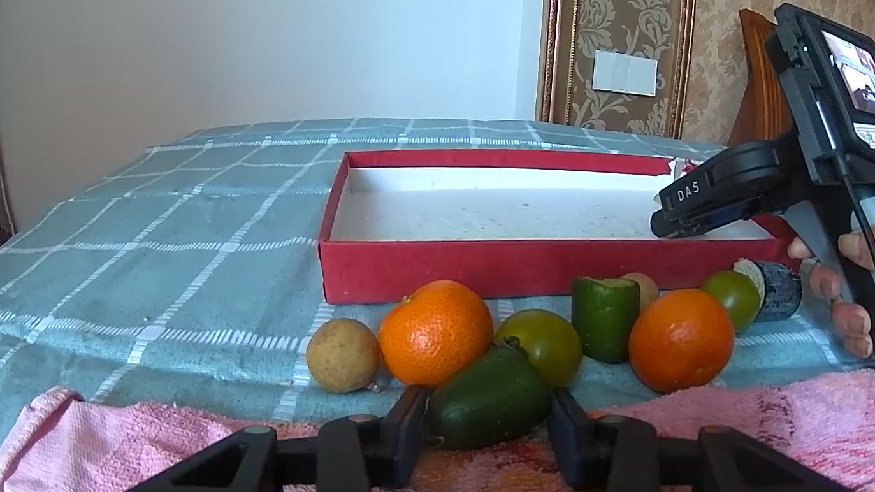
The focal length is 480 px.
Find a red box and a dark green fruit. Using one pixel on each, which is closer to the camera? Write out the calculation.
Red box: at (508, 224), depth ≈ 33.2 cm
Dark green fruit: at (497, 399), depth ≈ 13.7 cm
Comparison: 13.7 < 33.2
Closer: dark green fruit
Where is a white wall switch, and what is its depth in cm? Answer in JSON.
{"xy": [617, 71], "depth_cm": 95.0}
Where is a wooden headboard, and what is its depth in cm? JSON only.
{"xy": [763, 117], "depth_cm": 105.1}
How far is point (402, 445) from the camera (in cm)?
10.4
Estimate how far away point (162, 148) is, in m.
0.533
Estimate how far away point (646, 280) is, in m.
0.228
